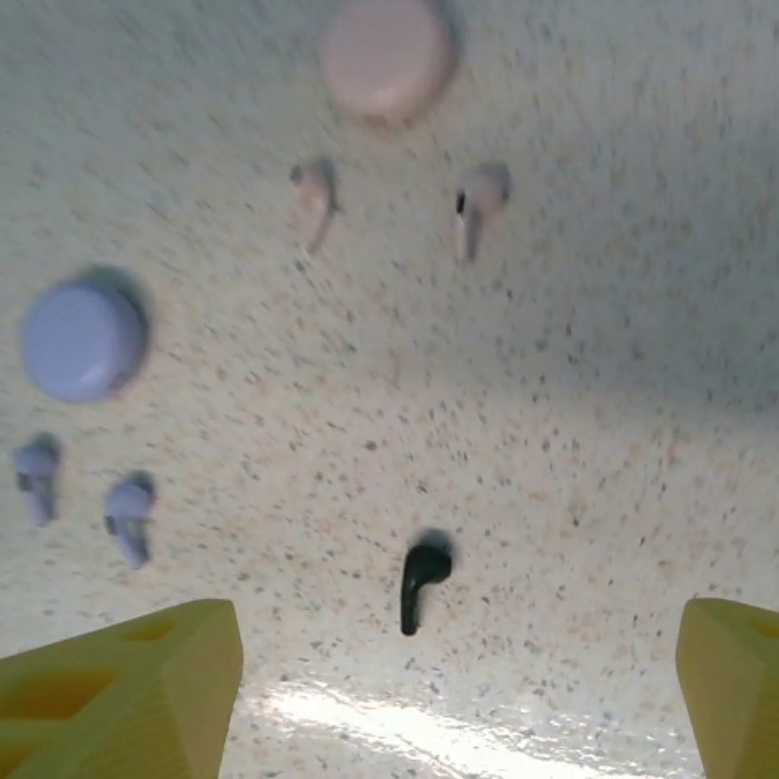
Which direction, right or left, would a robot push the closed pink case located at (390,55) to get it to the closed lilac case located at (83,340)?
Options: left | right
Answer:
left
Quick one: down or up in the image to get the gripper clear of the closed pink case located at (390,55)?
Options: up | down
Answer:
down
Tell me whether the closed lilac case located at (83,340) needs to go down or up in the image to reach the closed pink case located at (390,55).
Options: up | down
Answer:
up
